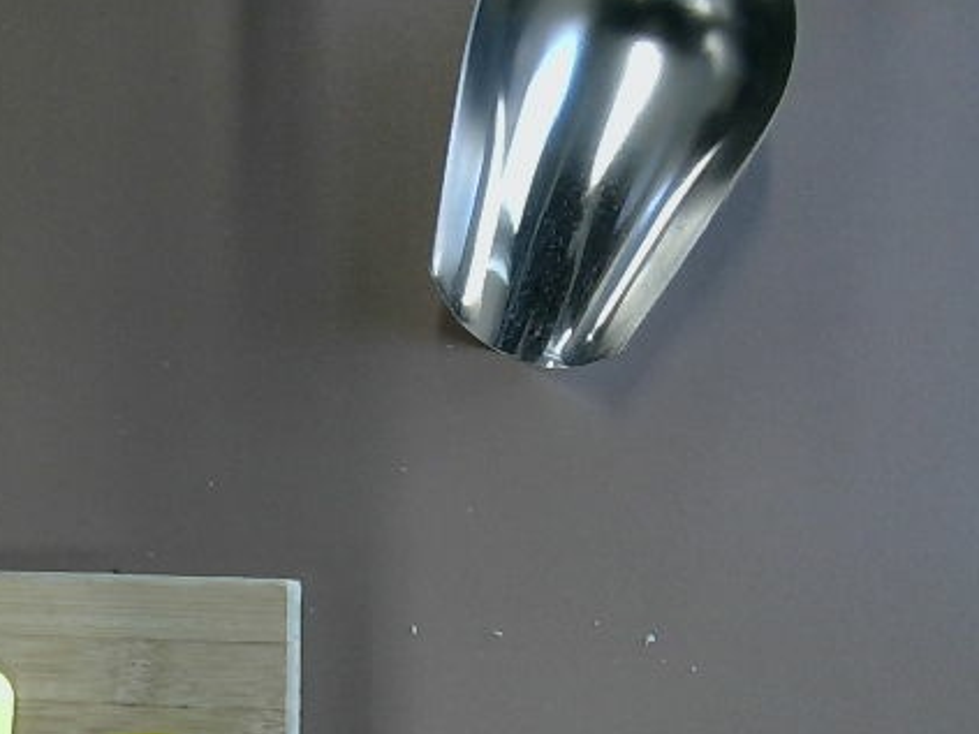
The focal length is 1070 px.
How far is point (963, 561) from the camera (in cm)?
35.9
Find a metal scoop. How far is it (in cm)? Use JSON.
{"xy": [616, 100], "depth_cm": 33.6}
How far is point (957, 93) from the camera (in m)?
0.353
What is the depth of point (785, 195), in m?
0.358
